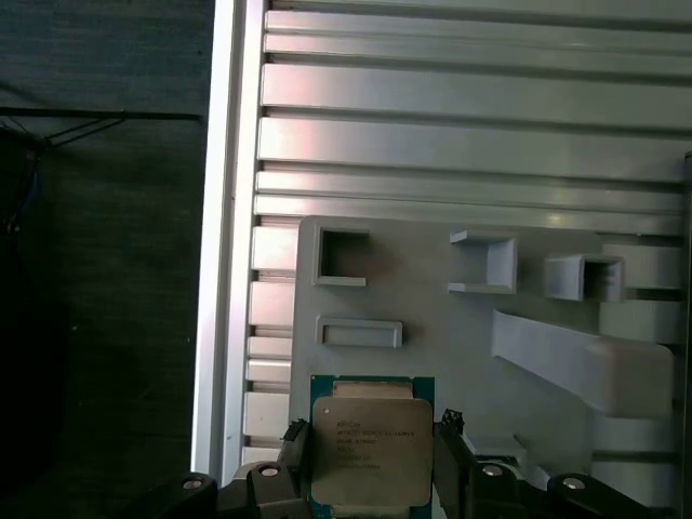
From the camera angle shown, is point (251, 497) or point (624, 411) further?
point (624, 411)

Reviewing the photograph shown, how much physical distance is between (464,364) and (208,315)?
18.6cm

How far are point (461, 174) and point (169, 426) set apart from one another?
1115 millimetres

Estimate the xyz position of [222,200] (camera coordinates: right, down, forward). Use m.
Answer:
(-0.088, -0.047, 0.308)

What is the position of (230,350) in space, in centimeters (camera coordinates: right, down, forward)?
(-8.2, 6.2, 30.8)

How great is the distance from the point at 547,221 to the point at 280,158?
7.84 inches

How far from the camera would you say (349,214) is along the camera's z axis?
311mm

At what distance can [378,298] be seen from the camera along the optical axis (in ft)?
0.992

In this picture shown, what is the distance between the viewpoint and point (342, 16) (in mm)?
312

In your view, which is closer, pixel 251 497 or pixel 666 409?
pixel 251 497

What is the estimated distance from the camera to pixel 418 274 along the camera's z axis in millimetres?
303

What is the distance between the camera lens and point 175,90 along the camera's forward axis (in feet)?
3.826

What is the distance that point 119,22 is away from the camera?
1.170 m

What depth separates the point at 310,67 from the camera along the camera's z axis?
31.1 cm

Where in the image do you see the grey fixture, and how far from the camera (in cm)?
(434, 324), 30.2 cm

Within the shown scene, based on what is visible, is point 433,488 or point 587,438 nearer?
point 433,488

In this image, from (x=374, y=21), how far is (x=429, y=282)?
195mm

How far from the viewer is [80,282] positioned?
1152 mm
